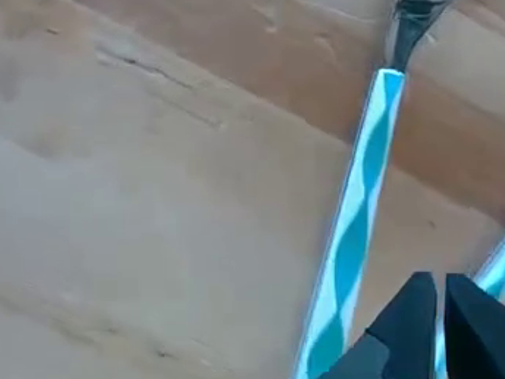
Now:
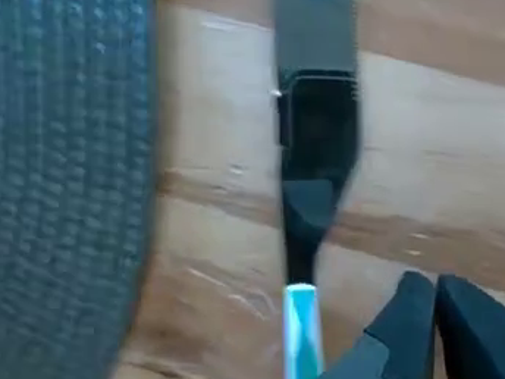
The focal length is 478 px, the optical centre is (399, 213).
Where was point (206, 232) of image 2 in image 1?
out of view
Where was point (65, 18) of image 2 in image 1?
out of view
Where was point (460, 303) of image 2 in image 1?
on the gripper
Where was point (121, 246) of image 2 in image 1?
out of view
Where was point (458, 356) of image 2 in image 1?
on the gripper
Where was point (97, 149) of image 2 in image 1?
out of view
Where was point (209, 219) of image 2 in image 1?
out of view
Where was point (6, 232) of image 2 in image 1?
out of view
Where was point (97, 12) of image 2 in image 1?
out of view
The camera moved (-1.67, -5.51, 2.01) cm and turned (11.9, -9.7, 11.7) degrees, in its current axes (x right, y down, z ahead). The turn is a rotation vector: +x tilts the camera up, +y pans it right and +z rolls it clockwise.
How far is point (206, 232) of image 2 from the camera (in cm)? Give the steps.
Match in image 1: out of view, so can't triangulate
Depth by eye ~ 11.4 cm
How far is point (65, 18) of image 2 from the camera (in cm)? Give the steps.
Match in image 1: out of view, so can't triangulate
Depth by eye ~ 10.5 cm
